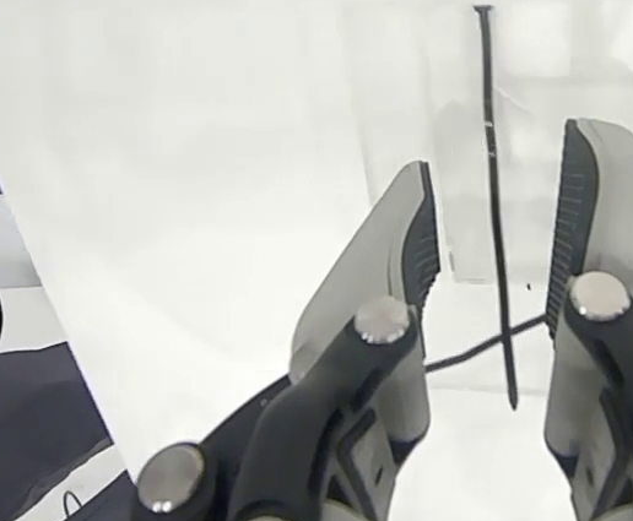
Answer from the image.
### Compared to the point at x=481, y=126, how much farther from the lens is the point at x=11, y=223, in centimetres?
62.8

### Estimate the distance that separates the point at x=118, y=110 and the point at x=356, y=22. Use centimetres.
8.9

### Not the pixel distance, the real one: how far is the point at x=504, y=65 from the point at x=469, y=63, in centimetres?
0.9

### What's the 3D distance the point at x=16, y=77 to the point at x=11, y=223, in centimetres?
62.1

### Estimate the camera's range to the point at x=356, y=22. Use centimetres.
15.1

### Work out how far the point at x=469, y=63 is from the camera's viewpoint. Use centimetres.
14.3

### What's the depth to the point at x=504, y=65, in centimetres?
13.9

